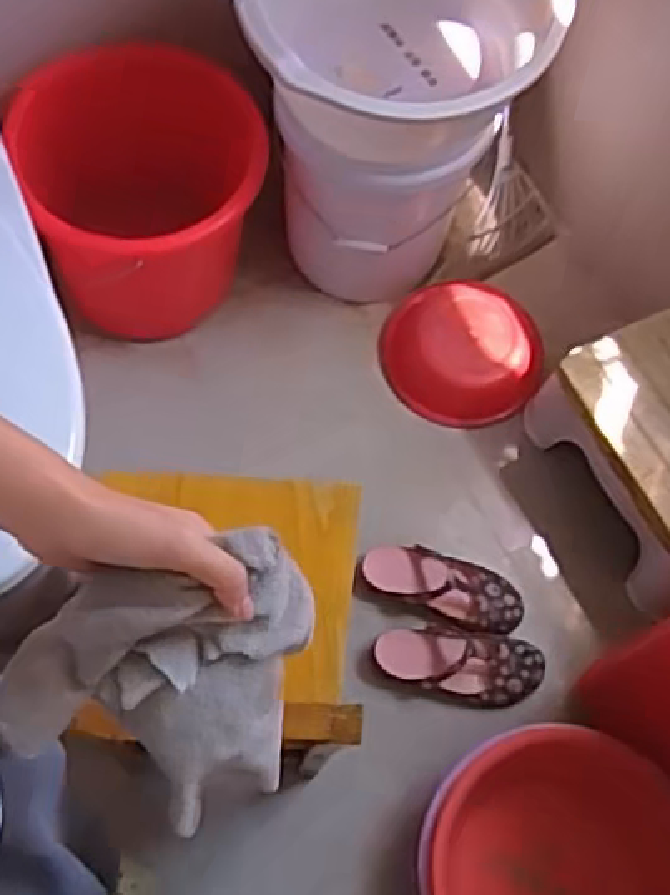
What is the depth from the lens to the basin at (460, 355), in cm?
156.2
